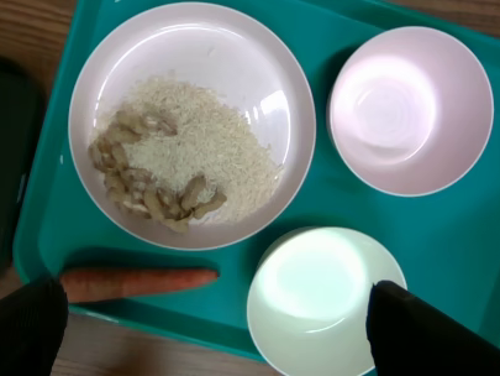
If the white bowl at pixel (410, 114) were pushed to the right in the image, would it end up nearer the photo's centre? no
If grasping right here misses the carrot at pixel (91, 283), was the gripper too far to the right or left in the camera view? right
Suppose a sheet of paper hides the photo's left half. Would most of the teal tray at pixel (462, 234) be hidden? no
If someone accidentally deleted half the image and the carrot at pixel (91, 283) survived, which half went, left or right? right
